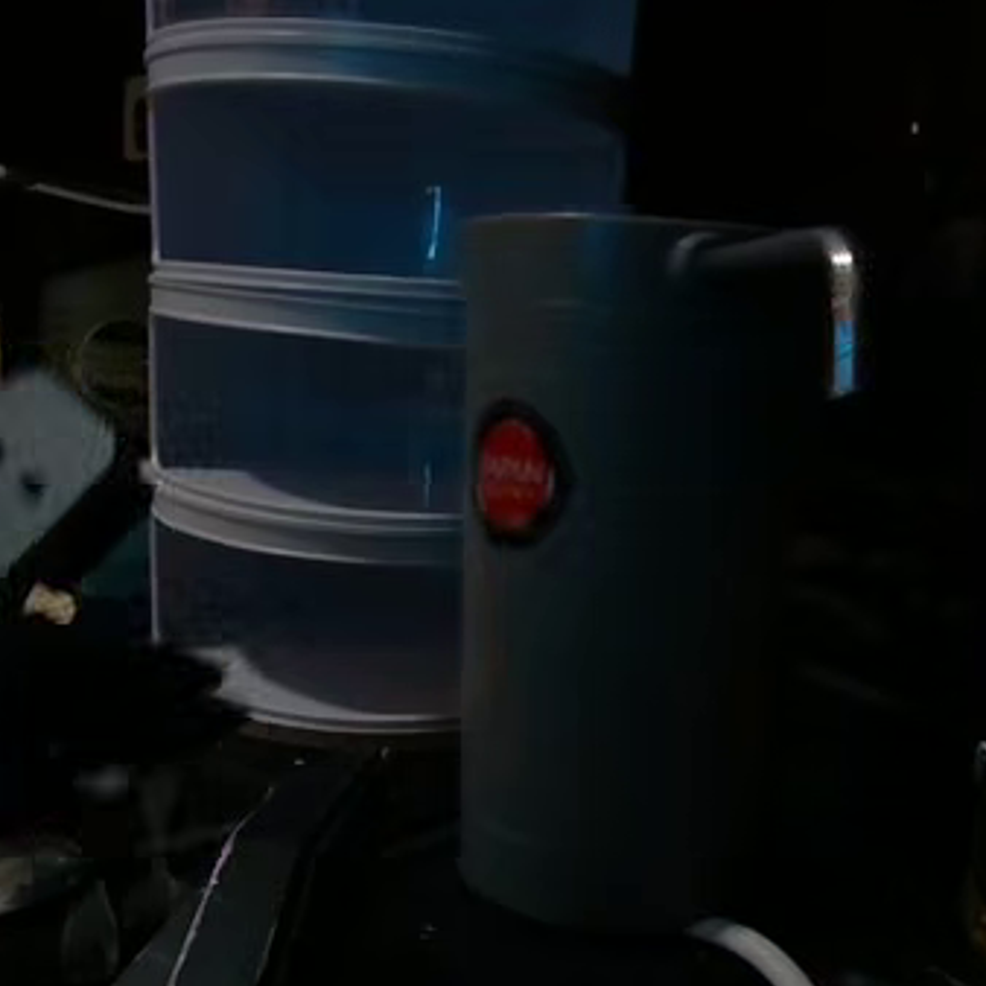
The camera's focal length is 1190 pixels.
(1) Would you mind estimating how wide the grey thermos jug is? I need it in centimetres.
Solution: About 10.6 cm.
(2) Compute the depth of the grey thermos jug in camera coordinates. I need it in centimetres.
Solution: About 36.0 cm.
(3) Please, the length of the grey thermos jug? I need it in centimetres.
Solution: About 23.3 cm.
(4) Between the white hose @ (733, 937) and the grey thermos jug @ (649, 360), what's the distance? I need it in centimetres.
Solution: About 19.9 cm.
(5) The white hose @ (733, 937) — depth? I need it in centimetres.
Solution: About 41.0 cm.
